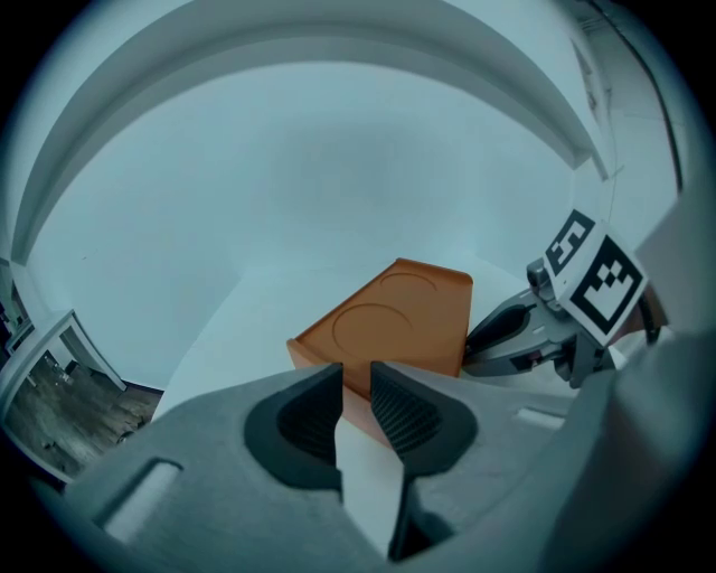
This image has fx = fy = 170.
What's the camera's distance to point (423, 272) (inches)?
Maybe 10.8 in.
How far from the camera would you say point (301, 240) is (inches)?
The camera is 16.9 in from point (301, 240).
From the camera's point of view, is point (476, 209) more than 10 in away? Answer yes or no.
Yes
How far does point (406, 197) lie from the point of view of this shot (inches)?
That's 17.0 in.
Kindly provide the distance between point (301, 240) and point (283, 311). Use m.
That's roughly 0.207 m.
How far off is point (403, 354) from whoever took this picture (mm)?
Point (403, 354) sits about 135 mm away.
